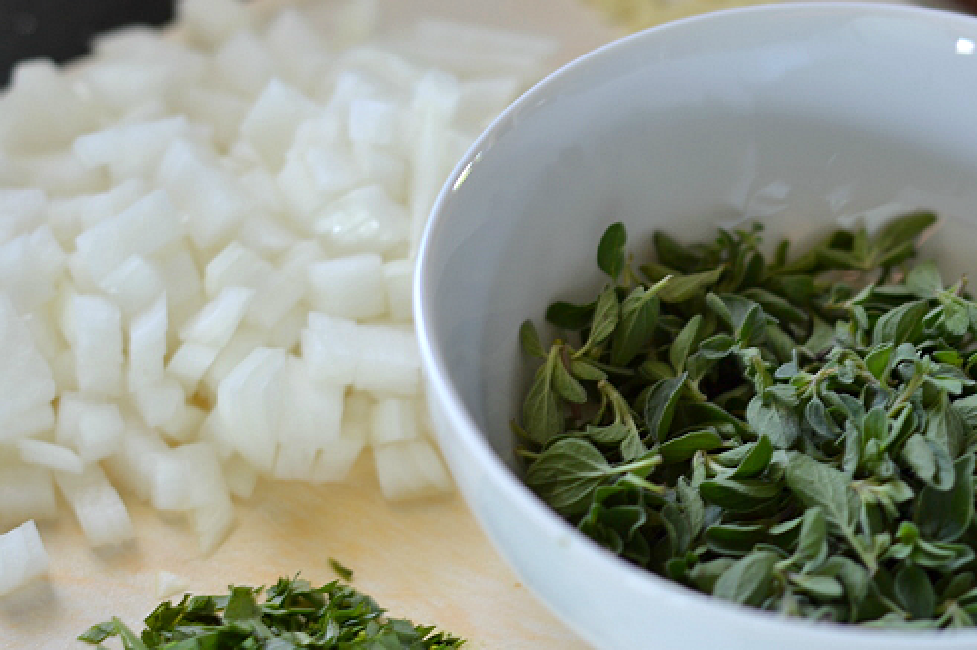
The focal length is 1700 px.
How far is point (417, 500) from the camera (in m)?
0.258
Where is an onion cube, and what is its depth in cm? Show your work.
Position in the image: (96, 506)
Edges: (68, 472), (121, 541)
Size in pixels = √((121 - 68)² + (541 - 472)²) = 87 px
Real size ≈ 1.3 cm
Distance from the camera = focal length × real size / size in pixels = 1700 × 1.3 / 87 = 25.4 cm
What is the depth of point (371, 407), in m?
0.269
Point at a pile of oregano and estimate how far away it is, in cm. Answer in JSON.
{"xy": [825, 433], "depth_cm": 22.0}
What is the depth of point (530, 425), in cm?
23.1
